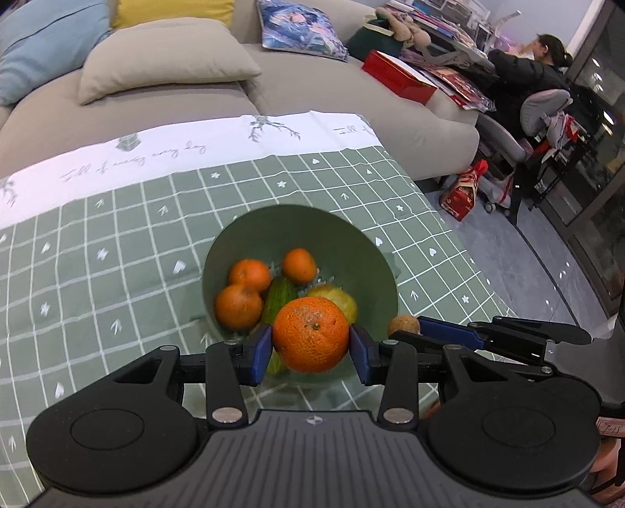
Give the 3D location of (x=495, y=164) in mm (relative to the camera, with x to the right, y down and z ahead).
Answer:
(1246, -667, 1646)

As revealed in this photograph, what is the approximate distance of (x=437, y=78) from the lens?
3.337ft

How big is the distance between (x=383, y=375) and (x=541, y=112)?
1.596m

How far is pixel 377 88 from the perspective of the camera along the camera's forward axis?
0.855 meters

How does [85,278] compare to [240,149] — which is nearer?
[85,278]

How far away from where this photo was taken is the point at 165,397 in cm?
6.2

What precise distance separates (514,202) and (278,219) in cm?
169.8

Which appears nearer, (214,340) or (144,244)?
(214,340)

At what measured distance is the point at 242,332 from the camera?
0.278 meters

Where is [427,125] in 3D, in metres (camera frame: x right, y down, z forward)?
(0.399, -0.479, 0.896)

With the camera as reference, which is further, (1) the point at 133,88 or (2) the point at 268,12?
(2) the point at 268,12

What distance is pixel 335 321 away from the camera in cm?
14.2

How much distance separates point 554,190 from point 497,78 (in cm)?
130.3

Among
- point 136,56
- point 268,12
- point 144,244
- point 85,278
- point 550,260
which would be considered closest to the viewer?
point 85,278

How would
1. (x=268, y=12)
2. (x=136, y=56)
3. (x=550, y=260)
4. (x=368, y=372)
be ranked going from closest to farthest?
(x=368, y=372)
(x=136, y=56)
(x=268, y=12)
(x=550, y=260)

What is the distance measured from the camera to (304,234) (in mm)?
346

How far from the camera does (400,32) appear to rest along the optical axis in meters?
0.883

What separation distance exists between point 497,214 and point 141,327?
1786 millimetres

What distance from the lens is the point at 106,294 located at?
0.901 feet

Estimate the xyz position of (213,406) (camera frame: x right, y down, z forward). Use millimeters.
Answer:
(-25, 36, 63)

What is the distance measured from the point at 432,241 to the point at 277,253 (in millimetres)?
285

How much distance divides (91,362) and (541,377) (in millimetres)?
383

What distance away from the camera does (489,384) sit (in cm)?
6.2
